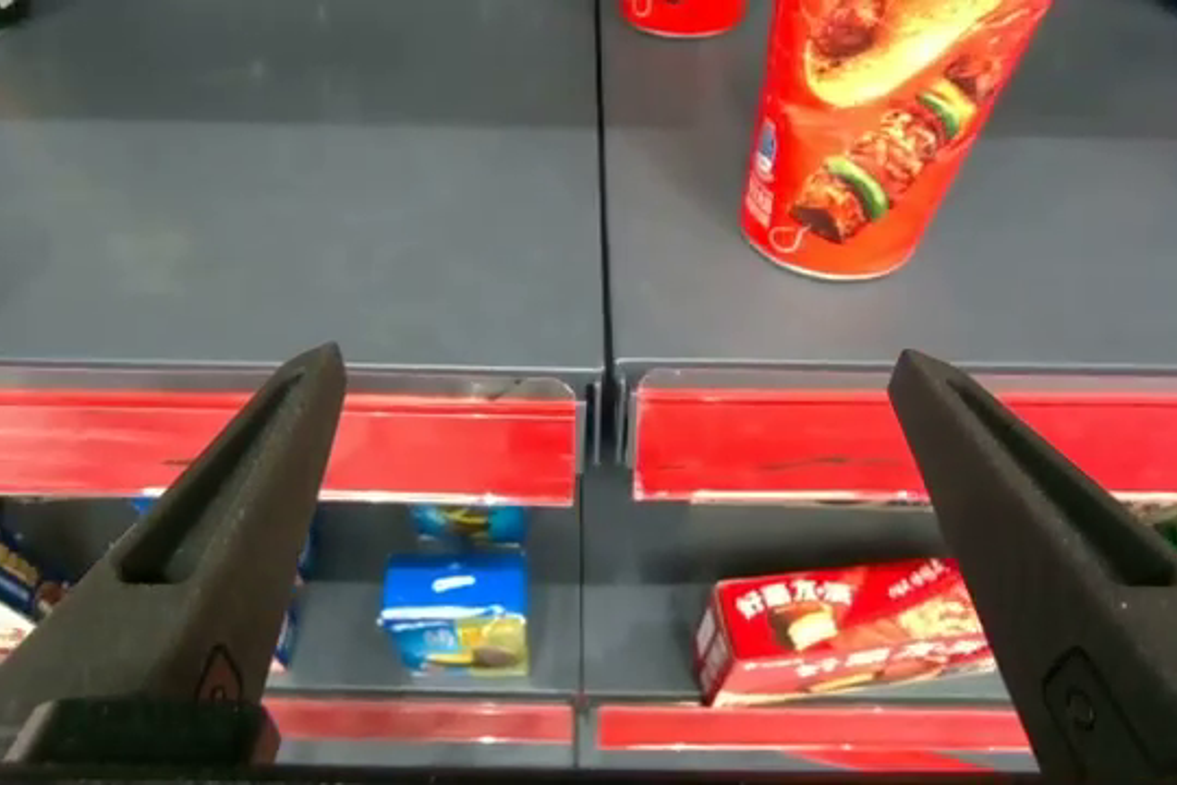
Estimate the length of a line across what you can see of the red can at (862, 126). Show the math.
Real size ≈ 6.3 cm
Edges: (759, 109), (971, 145)
Size in pixels = √((971 - 759)² + (145 - 109)²) = 215 px
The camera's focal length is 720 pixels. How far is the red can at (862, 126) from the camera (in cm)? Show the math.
Depth = focal length × real size / size in pixels = 720 × 6.3 / 215 = 21.1 cm
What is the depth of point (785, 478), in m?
0.237
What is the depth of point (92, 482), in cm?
24.6
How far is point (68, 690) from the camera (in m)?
0.063
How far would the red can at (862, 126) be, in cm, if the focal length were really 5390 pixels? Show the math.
Depth = focal length × real size / size in pixels = 5390 × 6.3 / 215 = 157.9 cm
